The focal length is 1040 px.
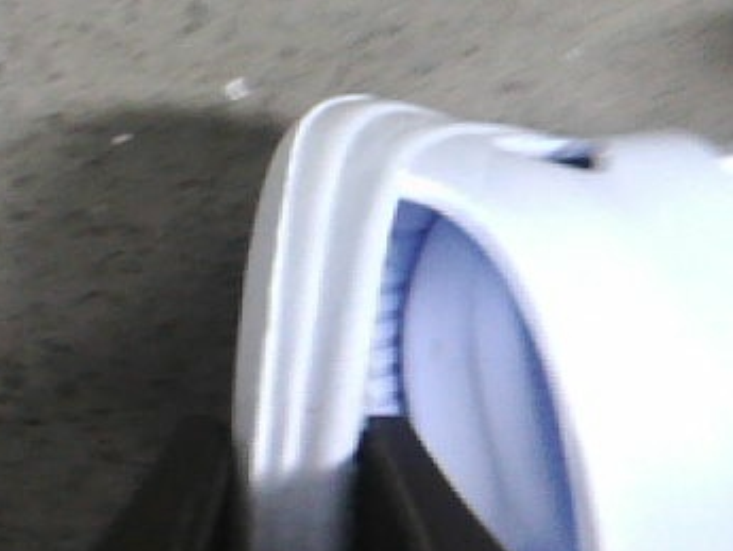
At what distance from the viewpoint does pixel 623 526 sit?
0.141 meters

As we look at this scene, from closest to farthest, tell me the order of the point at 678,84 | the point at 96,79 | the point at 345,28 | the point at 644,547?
the point at 644,547 → the point at 96,79 → the point at 345,28 → the point at 678,84

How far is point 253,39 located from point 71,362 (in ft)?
0.287

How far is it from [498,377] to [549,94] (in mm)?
169

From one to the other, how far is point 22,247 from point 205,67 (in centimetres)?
6.0

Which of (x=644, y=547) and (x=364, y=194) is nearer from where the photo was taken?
(x=364, y=194)

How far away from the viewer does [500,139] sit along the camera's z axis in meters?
0.156

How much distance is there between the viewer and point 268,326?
0.363 ft

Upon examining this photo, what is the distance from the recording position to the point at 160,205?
7.99 inches

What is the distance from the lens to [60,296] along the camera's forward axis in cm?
18.4

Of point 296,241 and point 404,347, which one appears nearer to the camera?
point 296,241

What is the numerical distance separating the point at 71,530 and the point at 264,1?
12.4 centimetres

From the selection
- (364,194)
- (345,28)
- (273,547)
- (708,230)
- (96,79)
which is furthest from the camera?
(345,28)

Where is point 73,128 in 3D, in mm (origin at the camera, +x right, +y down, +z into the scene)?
(-55, -28, 194)

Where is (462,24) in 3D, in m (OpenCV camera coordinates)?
(0.026, -0.069, 0.285)

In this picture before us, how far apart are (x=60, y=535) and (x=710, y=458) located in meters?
0.102

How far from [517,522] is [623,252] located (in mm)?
41

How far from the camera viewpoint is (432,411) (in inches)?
6.22

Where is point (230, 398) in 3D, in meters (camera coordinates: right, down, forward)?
(-0.026, 0.024, 0.203)

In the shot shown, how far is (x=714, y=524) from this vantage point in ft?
0.497

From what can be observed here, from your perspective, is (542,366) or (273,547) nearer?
(273,547)

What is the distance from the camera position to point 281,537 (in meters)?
0.100

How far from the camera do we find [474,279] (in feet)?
0.511
